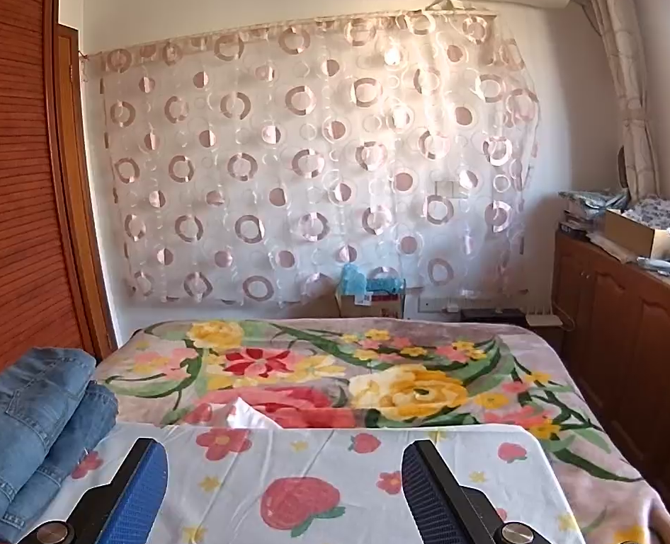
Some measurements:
Looking from the camera, how much further away is the spot at pixel (152, 332) than the spot at pixel (38, 284) (centimetres)?

35

Looking from the camera, how much further away is the spot at pixel (546, 63) than the spot at pixel (624, 448) (centimetres)?

52

Looking from the camera, how much further away is the spot at pixel (95, 221) than the spot at pixel (30, 158) (centimetres)?

105

Estimate how far from the lens the spot at pixel (463, 125) is. [centimetres]

191

Please give distance of the spot at pixel (95, 221) from the spot at pixel (546, 63). [centimetres]

239

